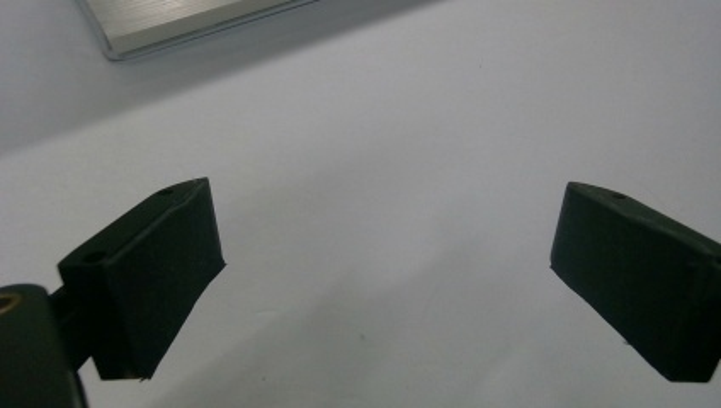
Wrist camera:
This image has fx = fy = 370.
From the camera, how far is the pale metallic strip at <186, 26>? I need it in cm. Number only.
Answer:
21.7
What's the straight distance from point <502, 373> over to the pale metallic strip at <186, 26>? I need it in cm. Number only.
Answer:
24.2
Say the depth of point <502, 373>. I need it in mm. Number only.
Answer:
127
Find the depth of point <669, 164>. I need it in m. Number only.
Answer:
0.187
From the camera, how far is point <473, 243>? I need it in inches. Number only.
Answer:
6.1
